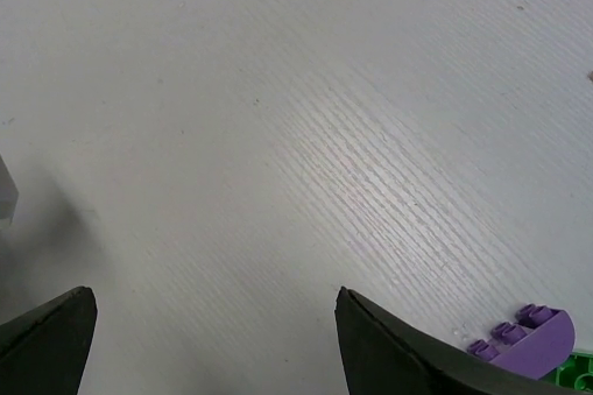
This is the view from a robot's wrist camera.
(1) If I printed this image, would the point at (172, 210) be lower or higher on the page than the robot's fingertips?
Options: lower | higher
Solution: higher
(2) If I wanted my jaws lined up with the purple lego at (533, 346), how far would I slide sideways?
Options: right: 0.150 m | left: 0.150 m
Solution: right: 0.150 m
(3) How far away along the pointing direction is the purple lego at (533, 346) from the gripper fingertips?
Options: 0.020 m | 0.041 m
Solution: 0.020 m
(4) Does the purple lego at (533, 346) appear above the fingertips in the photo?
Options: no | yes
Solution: no
